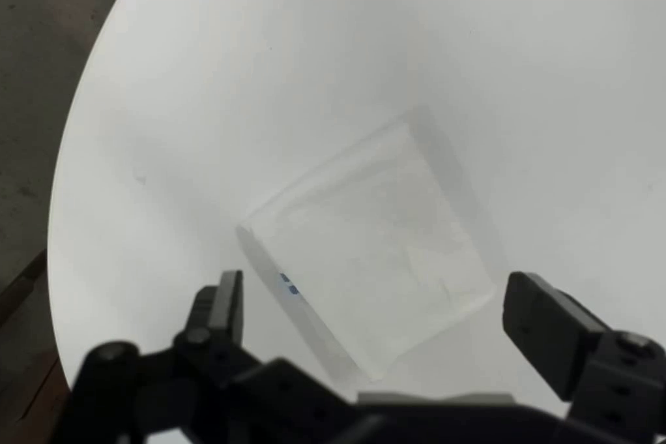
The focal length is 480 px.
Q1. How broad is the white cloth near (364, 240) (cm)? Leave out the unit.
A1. 16.4

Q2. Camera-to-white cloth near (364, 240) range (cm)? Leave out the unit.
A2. 36.9

